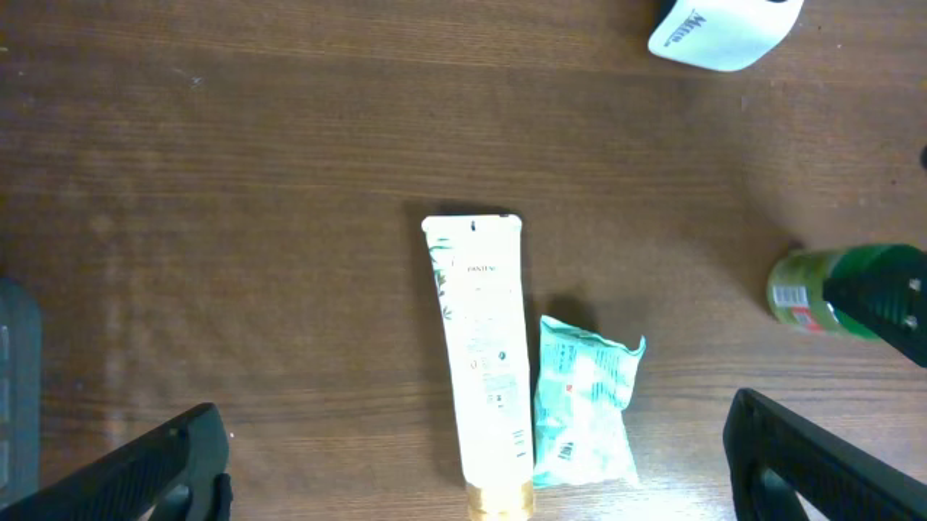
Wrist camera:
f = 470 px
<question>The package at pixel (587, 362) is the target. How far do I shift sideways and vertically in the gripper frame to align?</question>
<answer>It's 8.6 cm right and 13.7 cm down.</answer>
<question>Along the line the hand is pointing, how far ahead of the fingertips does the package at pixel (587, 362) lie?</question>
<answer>The package at pixel (587, 362) is 19.4 cm ahead.</answer>
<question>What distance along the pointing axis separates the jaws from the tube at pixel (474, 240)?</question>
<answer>24.1 cm.</answer>
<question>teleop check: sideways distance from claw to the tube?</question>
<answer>0.7 cm right, roughly.</answer>
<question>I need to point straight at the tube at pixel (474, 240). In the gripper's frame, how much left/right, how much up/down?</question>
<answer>You'd move 0.7 cm right and 6.5 cm down.</answer>
